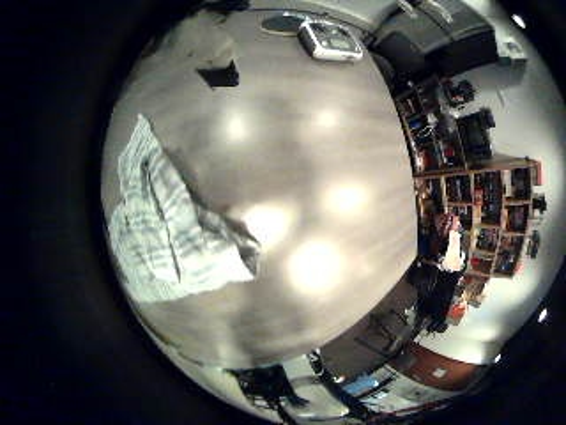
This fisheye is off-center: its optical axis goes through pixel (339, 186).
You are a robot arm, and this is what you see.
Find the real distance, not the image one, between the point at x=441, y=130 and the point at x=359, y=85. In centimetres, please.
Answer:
183.1 cm
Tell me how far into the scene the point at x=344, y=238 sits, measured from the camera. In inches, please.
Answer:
10.5 in
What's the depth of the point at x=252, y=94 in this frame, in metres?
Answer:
0.187 m
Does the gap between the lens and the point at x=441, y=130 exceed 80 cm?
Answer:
yes
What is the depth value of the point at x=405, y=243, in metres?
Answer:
0.373 m
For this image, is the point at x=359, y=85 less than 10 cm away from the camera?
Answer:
no
